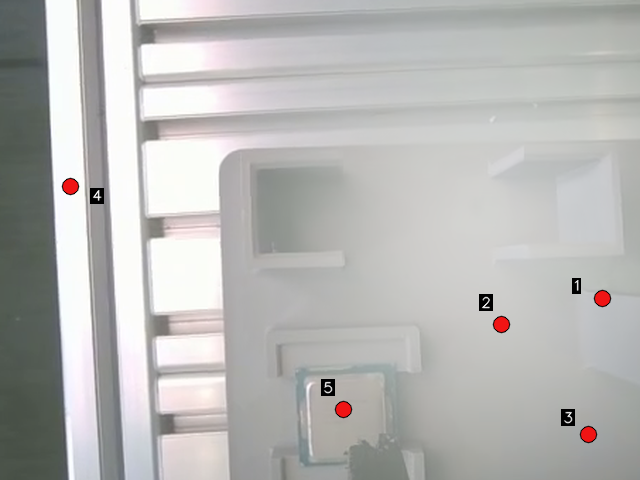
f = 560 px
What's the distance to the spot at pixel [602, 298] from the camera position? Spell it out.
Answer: Twenty centimetres.
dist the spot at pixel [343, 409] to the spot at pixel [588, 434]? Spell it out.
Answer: Ten centimetres.
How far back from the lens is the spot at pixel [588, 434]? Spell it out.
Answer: Twenty-two centimetres.
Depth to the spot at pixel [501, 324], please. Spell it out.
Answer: Twenty-two centimetres.
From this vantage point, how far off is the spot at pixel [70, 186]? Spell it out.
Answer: Twenty-three centimetres.
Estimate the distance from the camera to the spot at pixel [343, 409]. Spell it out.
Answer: Twenty-one centimetres.
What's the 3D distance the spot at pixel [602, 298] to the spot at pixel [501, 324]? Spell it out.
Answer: Four centimetres.
